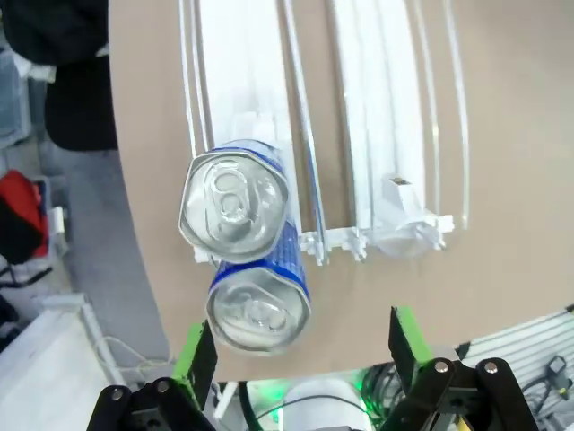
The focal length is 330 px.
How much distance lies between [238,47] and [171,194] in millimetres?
142

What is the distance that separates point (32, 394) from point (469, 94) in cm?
153.2

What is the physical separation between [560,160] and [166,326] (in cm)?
48.8

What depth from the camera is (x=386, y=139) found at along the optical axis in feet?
0.877

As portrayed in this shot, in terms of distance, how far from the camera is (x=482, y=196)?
0.950 ft

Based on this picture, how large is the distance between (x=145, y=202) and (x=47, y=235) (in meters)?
1.151

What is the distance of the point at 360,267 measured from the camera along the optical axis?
1.005 feet

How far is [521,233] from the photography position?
0.303 m

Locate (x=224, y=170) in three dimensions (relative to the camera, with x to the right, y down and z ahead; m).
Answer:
(-0.027, -0.022, 0.139)

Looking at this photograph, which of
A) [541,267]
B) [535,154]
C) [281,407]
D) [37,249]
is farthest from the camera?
[37,249]

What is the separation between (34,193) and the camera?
1002 millimetres

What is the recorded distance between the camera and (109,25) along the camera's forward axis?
237 mm

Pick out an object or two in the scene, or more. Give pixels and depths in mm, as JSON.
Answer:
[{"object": "white stopper", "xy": [399, 192], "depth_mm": 239}]

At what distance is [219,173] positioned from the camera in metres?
0.139

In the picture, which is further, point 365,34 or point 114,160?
point 114,160

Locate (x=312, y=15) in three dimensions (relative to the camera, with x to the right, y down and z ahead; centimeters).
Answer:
(2.2, -17.6, 24.2)

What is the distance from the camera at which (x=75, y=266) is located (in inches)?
50.28

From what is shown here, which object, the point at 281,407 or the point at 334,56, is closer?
the point at 334,56
